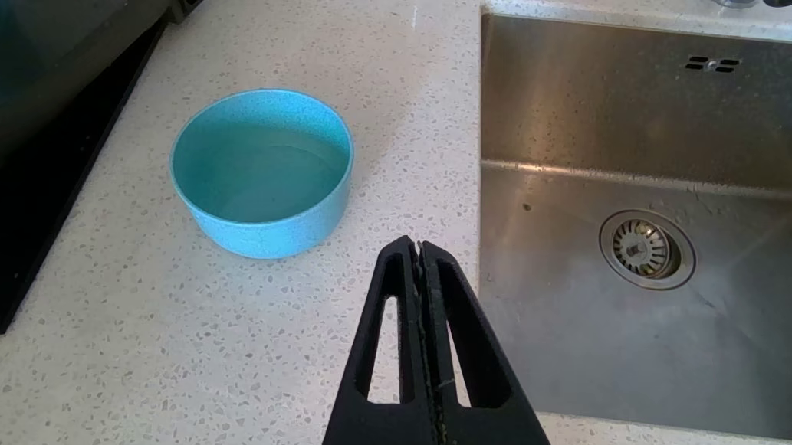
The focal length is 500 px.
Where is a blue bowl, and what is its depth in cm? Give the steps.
Position in the image: (261, 173)
Opposite edges: (170, 174), (350, 174)
Apparent span = 350 - 170 = 180 px
Real span ~ 11.1 cm
Distance = focal length * real span / apparent span = 500 * 11.1 / 180 = 30.8 cm
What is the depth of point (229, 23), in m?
0.425
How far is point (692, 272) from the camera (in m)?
0.474
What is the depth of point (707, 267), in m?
0.477
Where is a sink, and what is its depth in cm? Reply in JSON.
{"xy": [658, 229], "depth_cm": 49.8}
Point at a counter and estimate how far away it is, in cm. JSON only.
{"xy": [146, 383], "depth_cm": 27.8}
